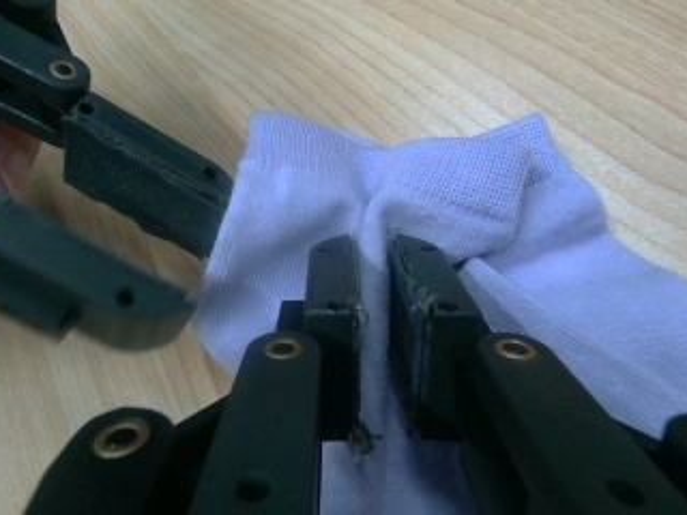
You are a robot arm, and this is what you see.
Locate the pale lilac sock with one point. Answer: [503, 215]
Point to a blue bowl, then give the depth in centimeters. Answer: Not in this picture.
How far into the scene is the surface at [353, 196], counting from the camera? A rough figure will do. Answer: About 10 cm.
